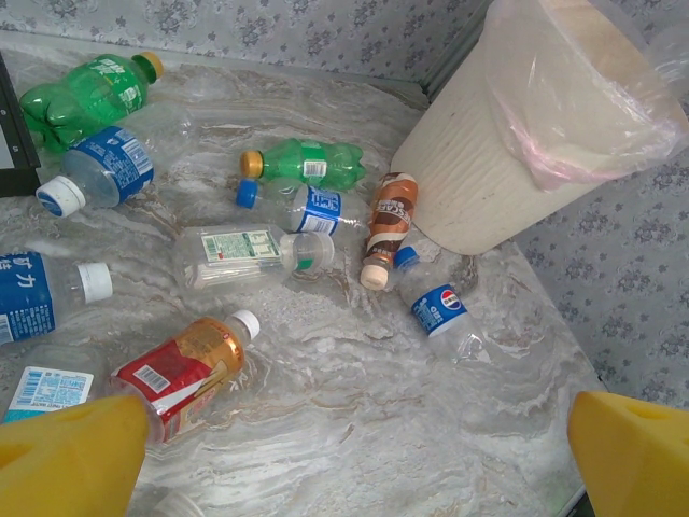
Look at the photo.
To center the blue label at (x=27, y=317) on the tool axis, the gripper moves 227 mm left and 90 mm down.
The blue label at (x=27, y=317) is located 300 mm from the end effector's fingertips.
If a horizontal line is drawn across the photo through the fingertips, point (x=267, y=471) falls below it.
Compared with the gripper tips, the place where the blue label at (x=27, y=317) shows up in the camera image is higher.
